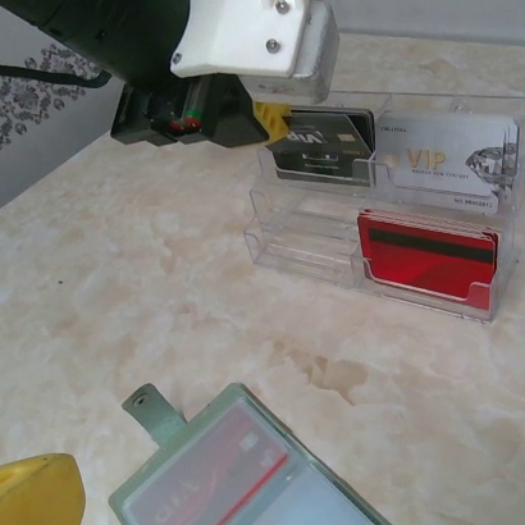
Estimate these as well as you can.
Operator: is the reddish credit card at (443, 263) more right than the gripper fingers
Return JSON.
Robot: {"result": true}
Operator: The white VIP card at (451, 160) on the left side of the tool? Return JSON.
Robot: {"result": false}
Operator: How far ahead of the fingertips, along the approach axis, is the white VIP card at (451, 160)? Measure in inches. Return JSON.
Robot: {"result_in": 10.0}
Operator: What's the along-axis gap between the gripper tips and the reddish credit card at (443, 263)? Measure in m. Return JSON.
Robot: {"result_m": 0.226}
